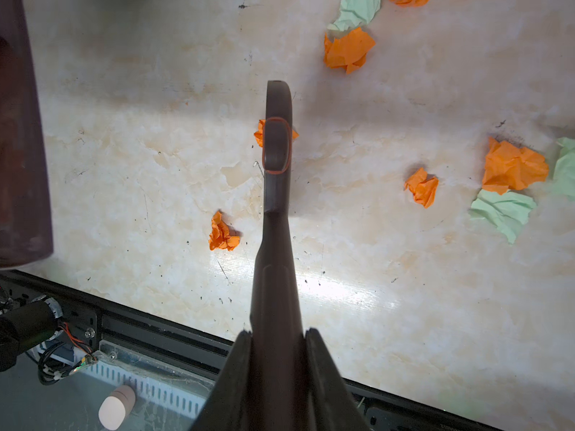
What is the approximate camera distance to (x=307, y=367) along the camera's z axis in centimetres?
8.2

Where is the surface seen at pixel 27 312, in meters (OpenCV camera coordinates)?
(-0.399, 0.139, 0.359)

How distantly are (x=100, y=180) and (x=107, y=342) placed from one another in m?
0.246

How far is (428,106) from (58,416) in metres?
0.742

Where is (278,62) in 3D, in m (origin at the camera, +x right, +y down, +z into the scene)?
(-0.011, -0.174, 0.285)

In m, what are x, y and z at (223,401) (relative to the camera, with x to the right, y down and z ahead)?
(-0.017, 0.045, 0.063)

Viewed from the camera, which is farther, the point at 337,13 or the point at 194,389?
the point at 194,389

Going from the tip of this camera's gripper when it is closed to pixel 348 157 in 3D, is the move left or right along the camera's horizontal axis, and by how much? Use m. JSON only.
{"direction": "right", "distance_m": 0.075}

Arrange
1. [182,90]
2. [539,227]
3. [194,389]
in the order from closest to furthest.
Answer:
[539,227]
[182,90]
[194,389]

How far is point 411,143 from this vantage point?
0.269 m

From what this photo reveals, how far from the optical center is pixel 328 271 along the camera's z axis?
1.002 feet

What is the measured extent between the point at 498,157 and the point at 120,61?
47.7 cm

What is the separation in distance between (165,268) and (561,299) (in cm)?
46.9

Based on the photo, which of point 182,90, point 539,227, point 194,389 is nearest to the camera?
point 539,227

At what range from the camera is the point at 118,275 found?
1.221 feet

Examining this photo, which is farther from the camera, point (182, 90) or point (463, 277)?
point (182, 90)

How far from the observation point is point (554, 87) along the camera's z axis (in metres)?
0.239

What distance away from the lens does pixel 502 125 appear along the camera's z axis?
0.824 feet

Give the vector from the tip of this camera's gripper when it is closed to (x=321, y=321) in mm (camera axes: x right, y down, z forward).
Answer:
(47, 79, 219)

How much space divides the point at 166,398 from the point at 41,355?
0.253m

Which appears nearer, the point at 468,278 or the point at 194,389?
the point at 468,278

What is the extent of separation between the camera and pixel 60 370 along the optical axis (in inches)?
16.10

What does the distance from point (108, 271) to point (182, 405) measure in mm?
224

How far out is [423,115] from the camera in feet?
0.863

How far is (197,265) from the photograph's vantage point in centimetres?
34.2

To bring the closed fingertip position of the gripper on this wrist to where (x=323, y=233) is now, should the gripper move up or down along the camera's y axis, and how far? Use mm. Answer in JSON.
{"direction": "up", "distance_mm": 26}

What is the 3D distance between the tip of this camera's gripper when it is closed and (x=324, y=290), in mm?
223
